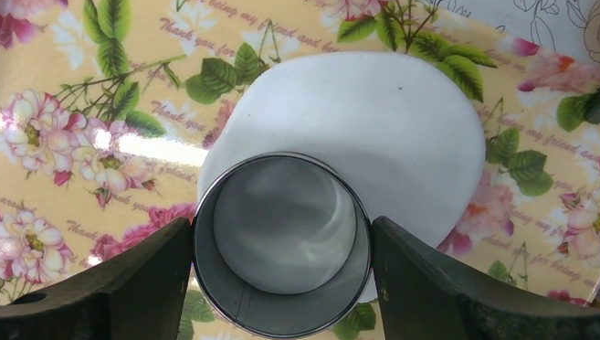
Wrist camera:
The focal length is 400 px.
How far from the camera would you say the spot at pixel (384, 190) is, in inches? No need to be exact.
~7 inches
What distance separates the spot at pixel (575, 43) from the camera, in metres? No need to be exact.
~0.18 metres
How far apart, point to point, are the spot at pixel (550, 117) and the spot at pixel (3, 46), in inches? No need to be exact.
~10 inches
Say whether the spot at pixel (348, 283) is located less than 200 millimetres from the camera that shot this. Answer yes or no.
yes
